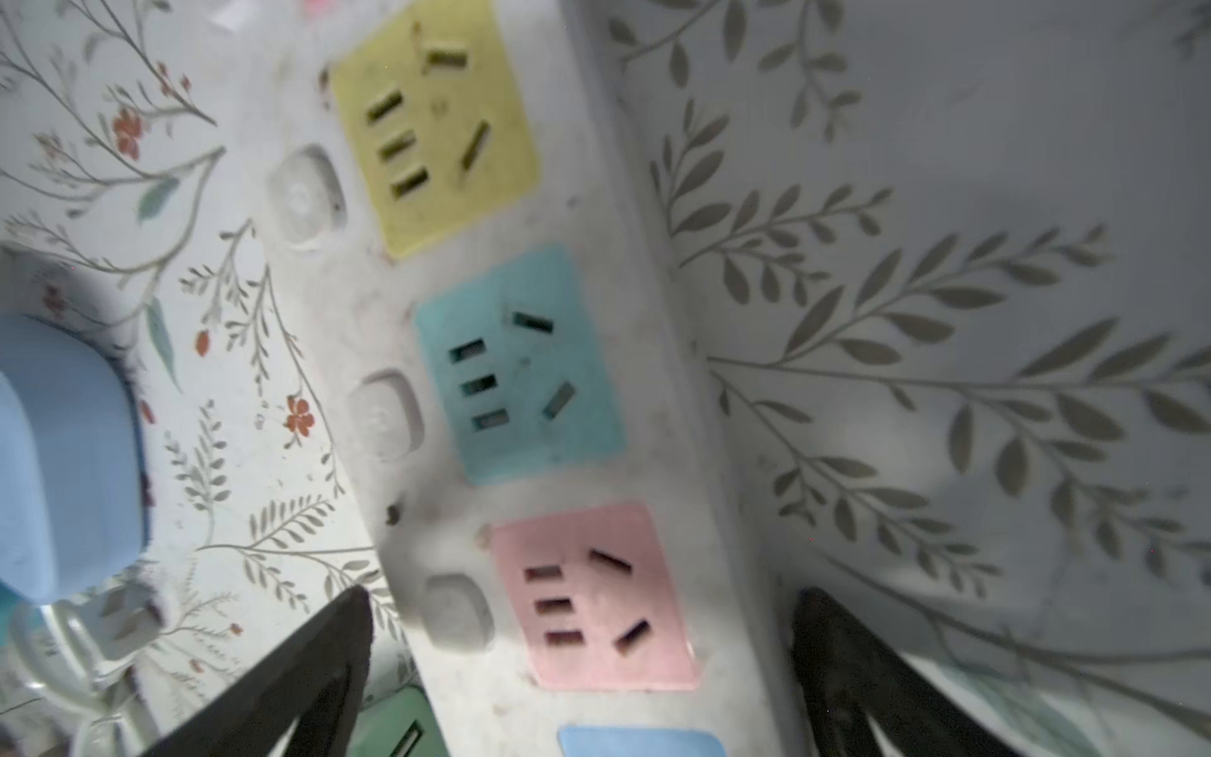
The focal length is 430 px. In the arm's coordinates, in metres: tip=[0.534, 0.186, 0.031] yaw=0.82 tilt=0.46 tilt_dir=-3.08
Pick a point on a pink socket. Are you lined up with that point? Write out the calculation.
Pink socket: at (593, 595)
Going straight down, the gripper lands at: (578, 611)
Offset right in the picture ~ 0.008 m
Offset up in the picture ~ 0.015 m
Picture right, in the arm's axes = (cos(yaw), sin(yaw)) = (cos(0.82), sin(0.82)) = (0.682, 0.731)
Picture up, in the arm's axes = (-sin(yaw), cos(yaw)) = (-0.731, 0.682)
Move = offset right * picture right + offset up * picture up = 0.008 * (0.682, 0.731) + 0.015 * (-0.731, 0.682) = (-0.006, 0.016) m
Goal = tip + move = (0.534, 0.186) + (-0.006, 0.016) = (0.528, 0.202) m
Length of the move = sqrt((-0.006)**2 + 0.016**2) = 0.017 m
Lined up (within 0.02 m)? 0.017 < 0.02, so yes
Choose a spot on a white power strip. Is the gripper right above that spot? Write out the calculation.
White power strip: at (644, 459)
Going straight down, the gripper lands at: (578, 611)
Offset right in the picture ~ 0.016 m
Offset up in the picture ~ 0.040 m
Picture right, in the arm's axes = (cos(yaw), sin(yaw)) = (cos(0.82), sin(0.82)) = (0.682, 0.731)
Picture up, in the arm's axes = (-sin(yaw), cos(yaw)) = (-0.731, 0.682)
Move = offset right * picture right + offset up * picture up = 0.016 * (0.682, 0.731) + 0.040 * (-0.731, 0.682) = (-0.018, 0.039) m
Goal = tip + move = (0.534, 0.186) + (-0.018, 0.039) = (0.516, 0.225) m
Length of the move = sqrt((-0.018)**2 + 0.039**2) = 0.043 m
Lined up (within 0.02 m)? 0.043 >= 0.02, so no
